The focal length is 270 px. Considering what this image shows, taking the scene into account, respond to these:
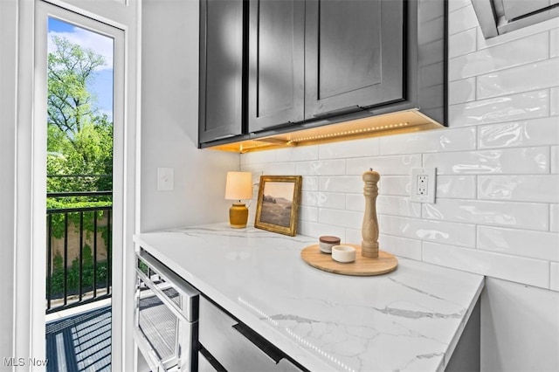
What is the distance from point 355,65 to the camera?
2.81 feet

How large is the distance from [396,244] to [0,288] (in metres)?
1.72

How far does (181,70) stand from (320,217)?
49.2 inches

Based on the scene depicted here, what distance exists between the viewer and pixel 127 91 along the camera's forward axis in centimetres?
154

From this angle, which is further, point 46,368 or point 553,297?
point 46,368

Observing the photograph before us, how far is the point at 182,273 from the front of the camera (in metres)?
0.96

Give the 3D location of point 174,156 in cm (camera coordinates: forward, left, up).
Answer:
(165, 65, 18)

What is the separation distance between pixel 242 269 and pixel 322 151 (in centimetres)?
73

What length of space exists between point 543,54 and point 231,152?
1581mm

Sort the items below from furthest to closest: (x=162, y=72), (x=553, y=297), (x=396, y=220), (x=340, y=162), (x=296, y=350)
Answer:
(x=162, y=72), (x=340, y=162), (x=396, y=220), (x=553, y=297), (x=296, y=350)

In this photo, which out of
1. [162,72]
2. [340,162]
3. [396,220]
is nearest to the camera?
[396,220]

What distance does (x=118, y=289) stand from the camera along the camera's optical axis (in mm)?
1526

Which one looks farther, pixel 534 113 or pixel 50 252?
pixel 50 252

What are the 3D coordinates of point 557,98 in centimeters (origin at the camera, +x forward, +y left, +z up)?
(73, -76, 24)

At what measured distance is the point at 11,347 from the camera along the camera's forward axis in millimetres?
1221

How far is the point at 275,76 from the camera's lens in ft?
3.78

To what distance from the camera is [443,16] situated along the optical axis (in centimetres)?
93

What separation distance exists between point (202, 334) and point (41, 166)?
115 cm

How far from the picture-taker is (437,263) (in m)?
0.96

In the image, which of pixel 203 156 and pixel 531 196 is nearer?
pixel 531 196

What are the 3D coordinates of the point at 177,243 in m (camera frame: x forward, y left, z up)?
(1.31, 0.50, -0.28)

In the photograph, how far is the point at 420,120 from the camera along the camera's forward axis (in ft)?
2.94

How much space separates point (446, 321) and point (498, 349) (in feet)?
1.49
